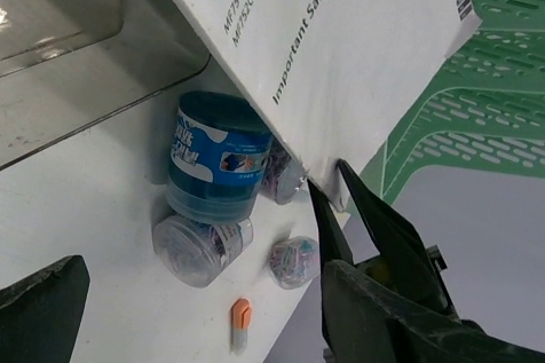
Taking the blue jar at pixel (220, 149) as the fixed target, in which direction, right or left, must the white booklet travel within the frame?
left

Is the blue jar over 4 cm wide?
yes

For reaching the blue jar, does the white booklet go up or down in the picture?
down

